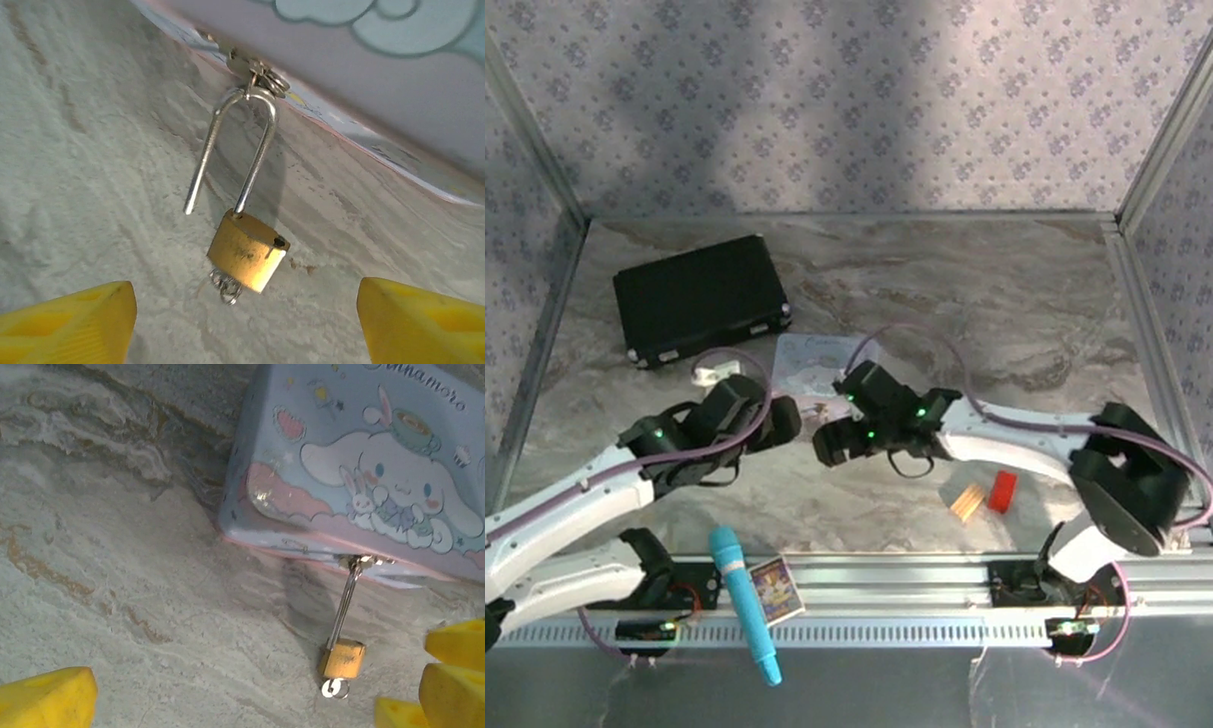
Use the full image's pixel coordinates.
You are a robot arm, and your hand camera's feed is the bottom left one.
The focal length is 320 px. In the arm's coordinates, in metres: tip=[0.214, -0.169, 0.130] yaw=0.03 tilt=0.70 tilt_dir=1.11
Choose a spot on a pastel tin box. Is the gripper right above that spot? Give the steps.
Pastel tin box: at (371, 471)
Spot straight below the gripper: (185, 646)
Error right in the image: about 0.083 m
Error up in the image: about 0.096 m
Image right, in the arm's axes = (cos(yaw), sin(yaw)) = (cos(0.03), sin(0.03)) = (1.000, 0.030)
Image up, in the arm's axes = (-sin(yaw), cos(yaw)) = (-0.030, 1.000)
Move = error right * image right + error up * image up = 0.083 * (1.000, 0.030) + 0.096 * (-0.030, 1.000) = (0.080, 0.098) m
New position = tip + move = (0.214, -0.169) + (0.080, 0.098) = (0.294, -0.071) m
Length of the move = sqrt(0.080^2 + 0.098^2) = 0.127 m
Lined up (within 0.02 m)? 0.127 >= 0.02, so no
